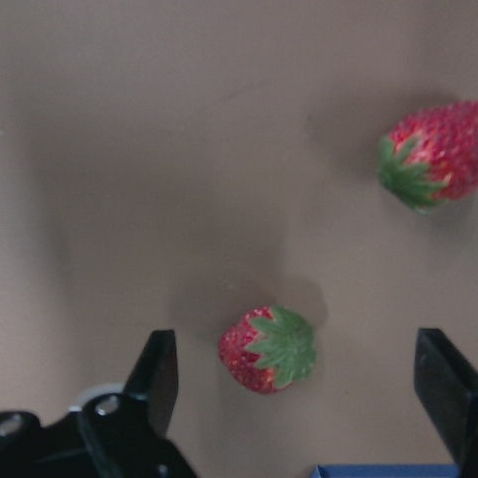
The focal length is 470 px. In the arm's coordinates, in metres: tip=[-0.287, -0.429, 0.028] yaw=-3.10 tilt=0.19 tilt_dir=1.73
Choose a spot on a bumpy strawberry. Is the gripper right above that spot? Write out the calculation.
Bumpy strawberry: at (266, 351)
Spot straight below the gripper: (295, 346)
Gap right in the image ≈ -0.010 m
Gap up in the image ≈ -0.002 m
Image right, in the arm's axes = (cos(yaw), sin(yaw)) = (cos(-3.10), sin(-3.10)) = (-0.999, -0.042)
Image up, in the arm's axes = (-sin(yaw), cos(yaw)) = (0.042, -0.999)
Move = gap right × image right + gap up × image up = -0.010 × (-0.999, -0.042) + (-0.002) × (0.042, -0.999) = (0.010, 0.002) m
Goal = tip + move = (-0.287, -0.429) + (0.010, 0.002) = (-0.277, -0.427) m
Distance to move = √(0.010² + 0.002²) = 0.010 m
Lined up (within 0.02 m)? 0.010 < 0.02, so yes
